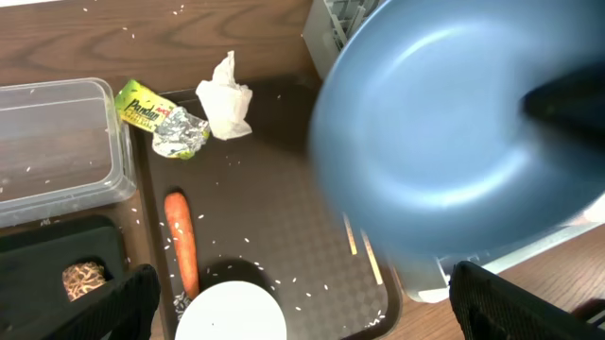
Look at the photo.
If the image gets a direction arrow showing which way the orange carrot must move to reach the gripper, does it point right or left?
right

Does a leftward nudge carry the orange carrot away from the centre or toward the centre of the image?
away from the centre

If this photo were flipped upside down, would the orange carrot appear below the white tissue?
no

